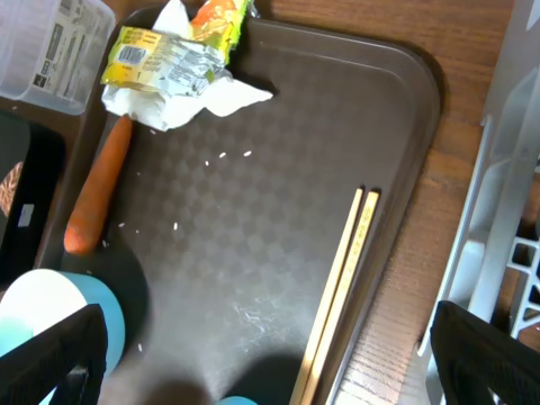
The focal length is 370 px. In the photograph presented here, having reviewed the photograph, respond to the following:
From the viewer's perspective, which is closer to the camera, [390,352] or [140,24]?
[390,352]

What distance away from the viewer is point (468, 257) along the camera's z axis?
0.618 feet

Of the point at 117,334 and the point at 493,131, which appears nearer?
the point at 117,334

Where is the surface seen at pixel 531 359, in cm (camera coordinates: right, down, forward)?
(4.7, 2.8, 6.4)

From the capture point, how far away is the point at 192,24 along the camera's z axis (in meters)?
0.31

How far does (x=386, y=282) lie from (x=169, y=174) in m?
0.20

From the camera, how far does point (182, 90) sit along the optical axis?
0.969 ft

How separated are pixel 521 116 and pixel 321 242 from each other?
15.2cm

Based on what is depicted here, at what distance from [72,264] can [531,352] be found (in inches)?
14.99

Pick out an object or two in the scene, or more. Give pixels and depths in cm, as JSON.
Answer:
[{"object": "brown serving tray", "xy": [288, 146], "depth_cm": 28.7}, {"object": "chopsticks", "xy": [339, 286], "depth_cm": 26.3}]

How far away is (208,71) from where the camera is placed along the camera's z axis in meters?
0.29

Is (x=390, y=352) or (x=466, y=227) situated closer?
(x=466, y=227)

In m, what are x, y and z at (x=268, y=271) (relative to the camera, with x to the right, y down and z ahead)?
(-0.001, 0.054, 0.286)

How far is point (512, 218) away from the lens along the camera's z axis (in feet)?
0.49

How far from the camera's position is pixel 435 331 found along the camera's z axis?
0.282 feet

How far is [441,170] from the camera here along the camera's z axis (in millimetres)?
248

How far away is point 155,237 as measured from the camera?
12.80 inches

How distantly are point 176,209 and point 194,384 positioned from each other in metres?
0.15
